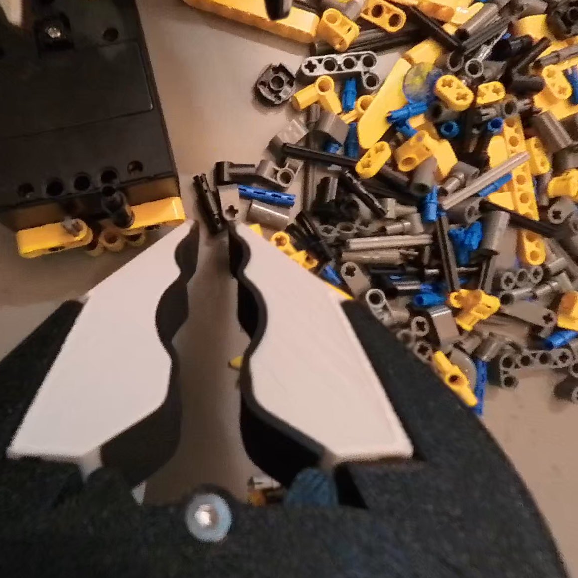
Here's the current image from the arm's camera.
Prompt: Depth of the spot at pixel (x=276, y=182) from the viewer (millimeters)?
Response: Around 156 mm

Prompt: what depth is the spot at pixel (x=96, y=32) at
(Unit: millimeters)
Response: Around 112 mm

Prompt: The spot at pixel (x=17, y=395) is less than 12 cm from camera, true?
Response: Yep

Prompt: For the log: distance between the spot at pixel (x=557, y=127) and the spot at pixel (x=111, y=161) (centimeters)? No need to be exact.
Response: Around 17 cm

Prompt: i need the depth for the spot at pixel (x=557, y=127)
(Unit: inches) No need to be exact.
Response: Around 7 in

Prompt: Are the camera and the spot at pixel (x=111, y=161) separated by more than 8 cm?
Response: Yep

